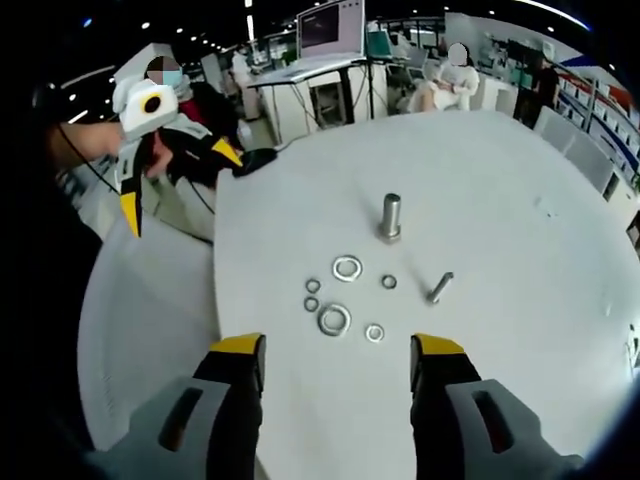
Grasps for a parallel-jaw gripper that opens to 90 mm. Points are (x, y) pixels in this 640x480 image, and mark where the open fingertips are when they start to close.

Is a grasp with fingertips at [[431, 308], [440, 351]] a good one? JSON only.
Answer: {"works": false, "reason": "misses"}

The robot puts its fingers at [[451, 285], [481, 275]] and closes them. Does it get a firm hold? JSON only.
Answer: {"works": false, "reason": "misses"}

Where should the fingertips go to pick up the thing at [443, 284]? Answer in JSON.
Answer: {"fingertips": [[435, 267], [444, 313]]}

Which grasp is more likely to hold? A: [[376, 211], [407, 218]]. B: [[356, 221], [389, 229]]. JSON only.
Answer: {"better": "A", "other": "slips"}

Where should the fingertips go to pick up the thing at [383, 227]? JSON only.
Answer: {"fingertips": [[377, 234], [405, 203]]}

